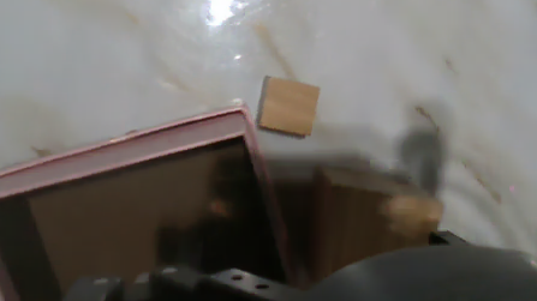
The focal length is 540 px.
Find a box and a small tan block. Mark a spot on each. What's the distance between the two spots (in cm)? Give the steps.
Box: pixel (121, 208), depth: about 33.7 cm
Small tan block: pixel (290, 100), depth: about 30.8 cm
Difference across the image: about 12.0 cm
Depth difference = 33.7 - 30.8 = 2.9 cm
Distance = sqrt(difference across the image^2 + depth difference^2) = sqrt(12.0^2 + 2.9^2) = 12.3 cm
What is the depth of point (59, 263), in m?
0.34
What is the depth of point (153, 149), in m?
0.31
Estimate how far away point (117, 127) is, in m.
0.34
